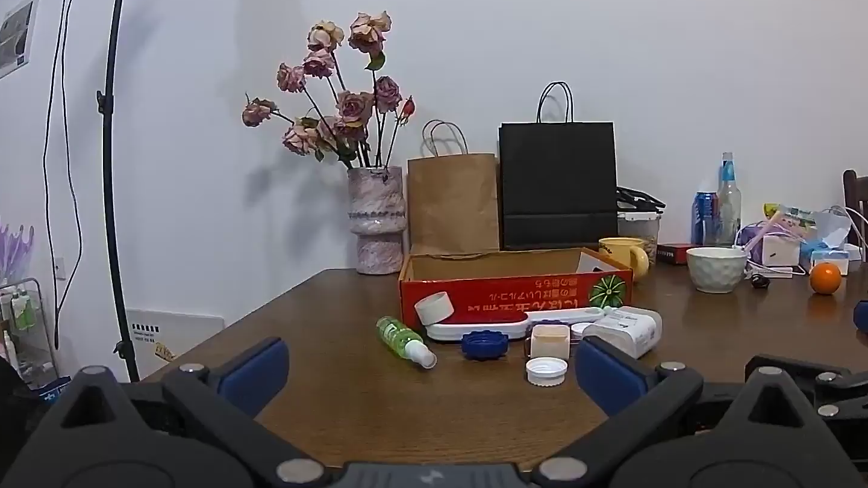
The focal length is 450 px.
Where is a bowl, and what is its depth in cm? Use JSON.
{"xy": [714, 266], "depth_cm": 65.9}
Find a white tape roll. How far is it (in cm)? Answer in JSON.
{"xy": [434, 310], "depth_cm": 55.6}
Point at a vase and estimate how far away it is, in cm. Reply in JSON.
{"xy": [376, 201], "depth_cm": 98.0}
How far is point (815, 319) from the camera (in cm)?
47.3
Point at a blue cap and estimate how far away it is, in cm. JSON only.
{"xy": [480, 345], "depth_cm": 49.1}
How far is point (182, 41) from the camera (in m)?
1.122
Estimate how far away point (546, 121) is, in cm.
104.1
